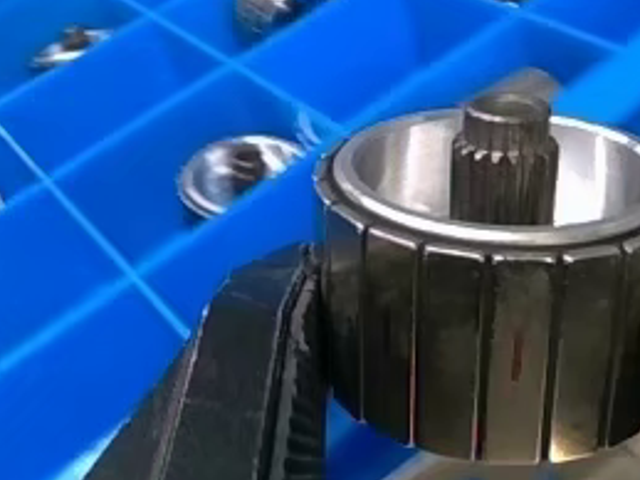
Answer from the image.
- depth margin the surface at (x=564, y=102) over the surface at (x=534, y=253) (cm): 10
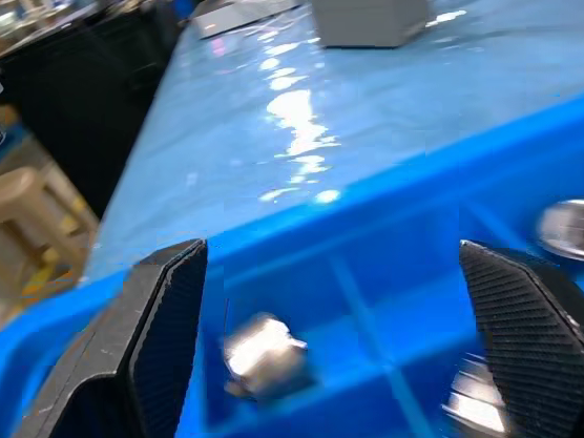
- depth margin the surface at (x=286, y=314) over the surface at (x=397, y=371) (cm): 4
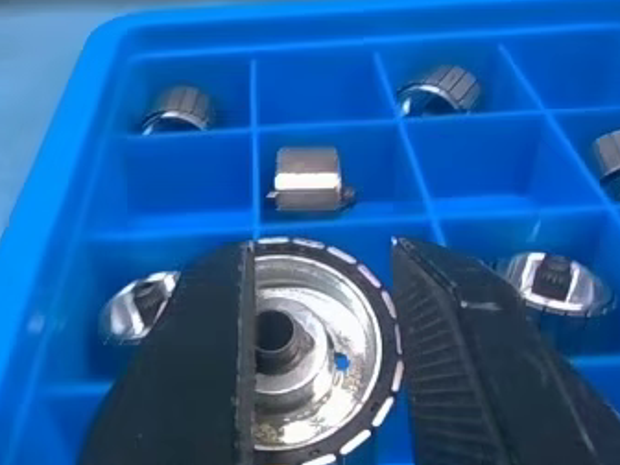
- depth margin the surface at (x=539, y=78) over the shiny metal roller at (x=307, y=371) (cm): 20
